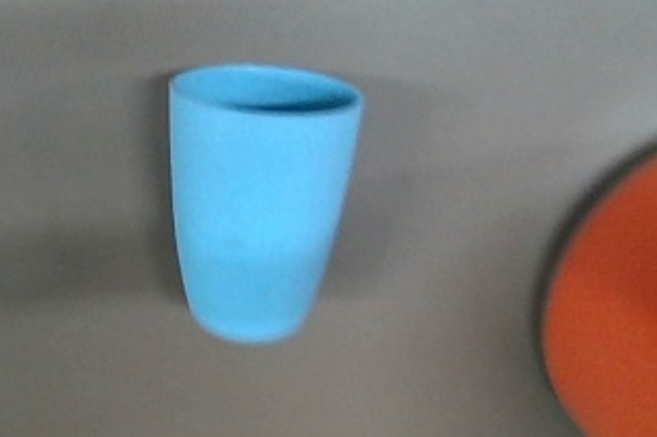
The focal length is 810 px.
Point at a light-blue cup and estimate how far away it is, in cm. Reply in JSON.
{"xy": [263, 134], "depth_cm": 29.7}
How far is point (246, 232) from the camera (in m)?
0.32
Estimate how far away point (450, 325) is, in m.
0.40
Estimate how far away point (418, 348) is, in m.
0.40
